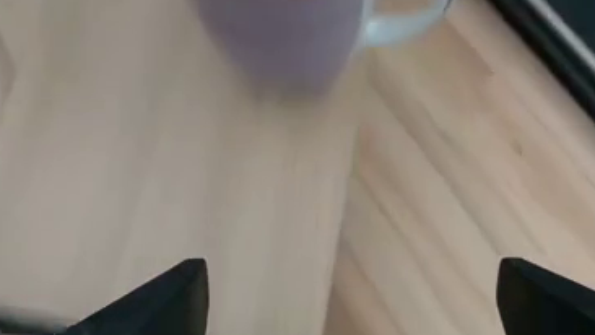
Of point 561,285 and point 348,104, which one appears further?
point 348,104

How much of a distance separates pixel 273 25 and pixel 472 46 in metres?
0.303

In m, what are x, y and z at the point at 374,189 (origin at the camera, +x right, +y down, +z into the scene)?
(0.062, 0.018, 0.420)

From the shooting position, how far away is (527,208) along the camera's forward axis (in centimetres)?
40.7

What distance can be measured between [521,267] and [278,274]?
168 mm

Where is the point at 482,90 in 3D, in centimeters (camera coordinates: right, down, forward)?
(15.6, -6.5, 44.5)

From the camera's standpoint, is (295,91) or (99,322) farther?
(295,91)

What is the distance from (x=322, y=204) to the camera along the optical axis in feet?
0.872

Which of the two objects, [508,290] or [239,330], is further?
[239,330]

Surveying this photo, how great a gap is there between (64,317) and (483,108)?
348mm

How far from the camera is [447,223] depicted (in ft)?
1.334

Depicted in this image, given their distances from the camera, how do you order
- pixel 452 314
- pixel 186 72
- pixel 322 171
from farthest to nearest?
pixel 452 314
pixel 186 72
pixel 322 171

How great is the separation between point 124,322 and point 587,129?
0.444 meters

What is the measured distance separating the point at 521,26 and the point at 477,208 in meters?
0.167

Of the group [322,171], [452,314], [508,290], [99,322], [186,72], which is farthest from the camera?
[452,314]

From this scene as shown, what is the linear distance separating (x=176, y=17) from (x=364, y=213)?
0.664ft

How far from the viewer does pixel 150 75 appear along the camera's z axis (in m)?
0.298

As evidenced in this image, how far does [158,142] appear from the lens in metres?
0.283

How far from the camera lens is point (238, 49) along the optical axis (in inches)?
9.48

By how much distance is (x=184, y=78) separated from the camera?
297 mm

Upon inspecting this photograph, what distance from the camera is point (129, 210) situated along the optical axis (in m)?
0.270

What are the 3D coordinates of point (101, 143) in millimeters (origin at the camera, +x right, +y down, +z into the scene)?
(-104, -12, 284)

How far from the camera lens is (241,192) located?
0.270 m
